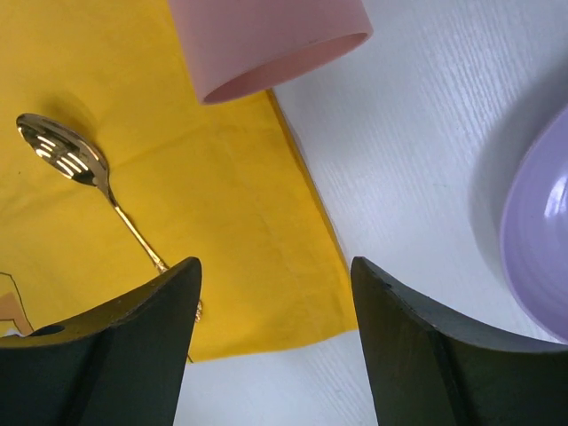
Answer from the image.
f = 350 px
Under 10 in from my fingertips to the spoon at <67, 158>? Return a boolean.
True
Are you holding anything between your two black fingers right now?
No, there is nothing gripped between your fingers.
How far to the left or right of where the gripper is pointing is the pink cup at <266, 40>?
0.1 in left
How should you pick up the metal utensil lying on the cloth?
Close your fingers gently across its thin handle and lift straight up so you don't drag the cloth along.
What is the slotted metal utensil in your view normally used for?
Lifting food out of liquid
